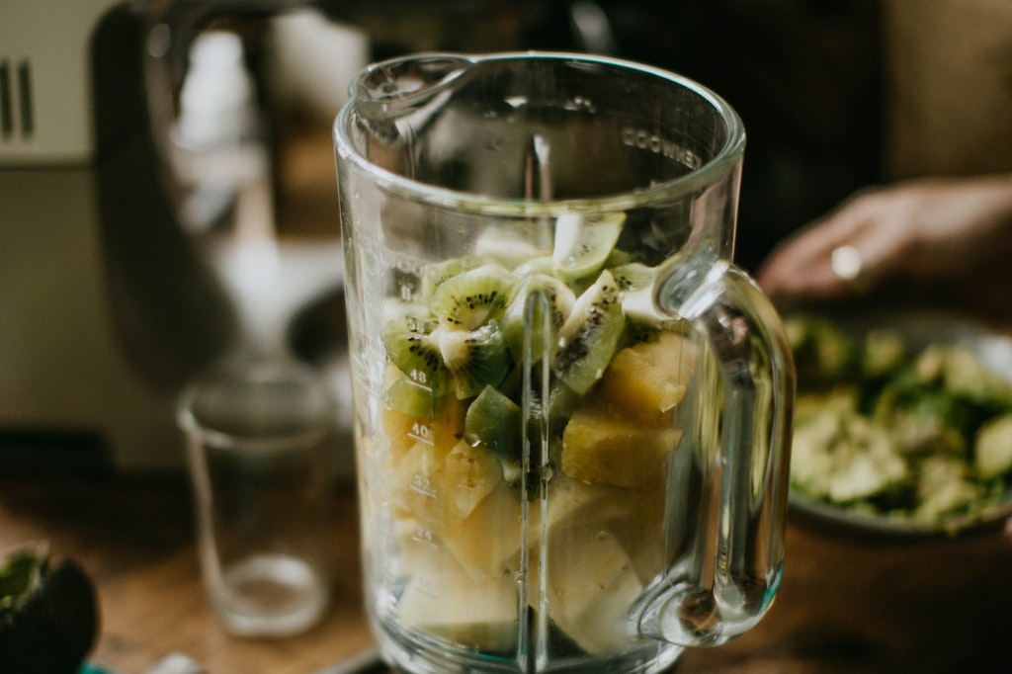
Judging by the image, how wide do you think the pineapple chunk near (588, 587) is, in centimetres?
Probably around 3.4 centimetres.
Length of the empty glass tumbler near (260, 493) (longest side), in centimetres?
My estimate is 12.4 centimetres.
Grasp planning: width of the empty glass tumbler near (260, 493), in centimetres?
Just about 6.0 centimetres.
camera to the glass rim near (545, 206) distance pls
(in centimetres)
About 48.2 centimetres.
What is the real-world size of the glass rim near (545, 206) at its longest, in centimetres?
I'd put the glass rim near (545, 206) at 12.1 centimetres.
How far is the kiwi slice near (590, 335) from me, looking through this camera, in centimetres?
It's about 50.6 centimetres away.
